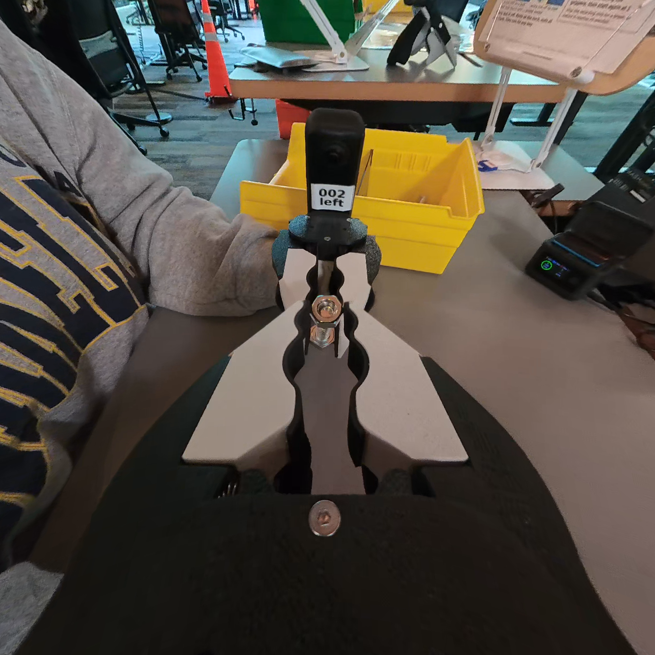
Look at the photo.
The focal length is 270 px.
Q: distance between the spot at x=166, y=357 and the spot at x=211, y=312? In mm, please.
71 mm.
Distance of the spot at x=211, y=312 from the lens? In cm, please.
33.6 cm.
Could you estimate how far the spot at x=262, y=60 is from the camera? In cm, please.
62.0 cm.
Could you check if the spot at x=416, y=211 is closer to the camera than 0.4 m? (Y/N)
Y.
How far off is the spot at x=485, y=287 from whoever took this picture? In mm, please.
373 mm.
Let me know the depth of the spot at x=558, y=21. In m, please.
0.424 m.
